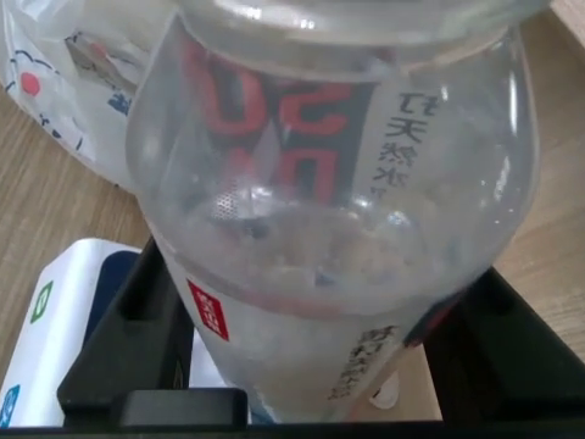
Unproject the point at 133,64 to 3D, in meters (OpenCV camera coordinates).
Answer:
(-0.078, -0.077, 0.188)

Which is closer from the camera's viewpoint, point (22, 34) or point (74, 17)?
point (74, 17)

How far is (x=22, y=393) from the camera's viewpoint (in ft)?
0.47

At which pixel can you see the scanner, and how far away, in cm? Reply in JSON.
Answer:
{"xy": [55, 354], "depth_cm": 14.8}

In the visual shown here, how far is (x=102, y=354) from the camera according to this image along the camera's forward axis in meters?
0.07

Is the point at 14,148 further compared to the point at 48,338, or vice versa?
the point at 14,148

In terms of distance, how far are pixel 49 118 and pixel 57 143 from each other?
0.049 feet

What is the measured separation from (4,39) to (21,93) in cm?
3.0

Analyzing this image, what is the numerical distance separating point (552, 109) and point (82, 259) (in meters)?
0.30

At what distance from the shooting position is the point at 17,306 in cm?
17.7

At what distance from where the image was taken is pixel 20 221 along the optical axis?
194 mm

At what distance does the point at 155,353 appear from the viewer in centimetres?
7.4

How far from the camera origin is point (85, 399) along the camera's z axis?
66mm

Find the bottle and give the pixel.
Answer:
[335,207]

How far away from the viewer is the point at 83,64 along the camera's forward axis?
0.19 m

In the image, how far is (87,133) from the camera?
21.9cm

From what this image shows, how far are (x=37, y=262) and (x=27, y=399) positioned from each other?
0.08 meters

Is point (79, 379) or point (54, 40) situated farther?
point (54, 40)

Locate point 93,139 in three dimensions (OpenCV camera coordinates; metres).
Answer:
(-0.116, -0.047, 0.221)
